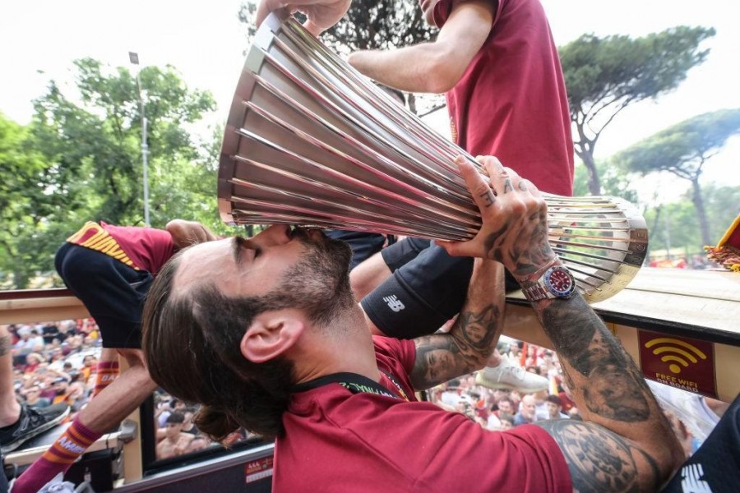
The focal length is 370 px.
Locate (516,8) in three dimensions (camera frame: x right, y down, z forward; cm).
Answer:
(41, -66, 104)

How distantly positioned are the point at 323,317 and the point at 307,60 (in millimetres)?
575

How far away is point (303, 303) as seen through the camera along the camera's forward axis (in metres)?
0.91

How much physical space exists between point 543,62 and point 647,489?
1030 millimetres

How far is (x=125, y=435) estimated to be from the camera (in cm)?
195

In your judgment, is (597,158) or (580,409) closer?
(580,409)

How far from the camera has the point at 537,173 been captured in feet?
3.52

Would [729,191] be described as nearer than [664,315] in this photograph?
No

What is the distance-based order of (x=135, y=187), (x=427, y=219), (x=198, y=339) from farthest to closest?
(x=135, y=187), (x=198, y=339), (x=427, y=219)

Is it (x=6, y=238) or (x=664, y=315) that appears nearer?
(x=664, y=315)

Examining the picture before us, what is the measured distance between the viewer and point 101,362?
2.51 m

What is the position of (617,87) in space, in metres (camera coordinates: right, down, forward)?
(7.26, -4.66, 10.93)

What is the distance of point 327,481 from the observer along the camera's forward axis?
0.66 meters

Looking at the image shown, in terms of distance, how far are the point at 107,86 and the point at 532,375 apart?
17.7 metres

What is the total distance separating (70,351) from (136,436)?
16.7ft

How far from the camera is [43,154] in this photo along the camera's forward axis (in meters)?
12.8

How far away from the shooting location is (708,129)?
1198 cm

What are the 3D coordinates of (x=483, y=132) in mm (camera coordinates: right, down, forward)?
(336, -336, 1102)

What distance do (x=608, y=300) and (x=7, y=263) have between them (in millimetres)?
16546

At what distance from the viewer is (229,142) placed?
61 cm

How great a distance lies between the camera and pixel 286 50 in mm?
623

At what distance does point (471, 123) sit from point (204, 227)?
1.53 m

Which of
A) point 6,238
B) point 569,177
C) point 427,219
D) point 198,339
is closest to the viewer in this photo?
point 427,219
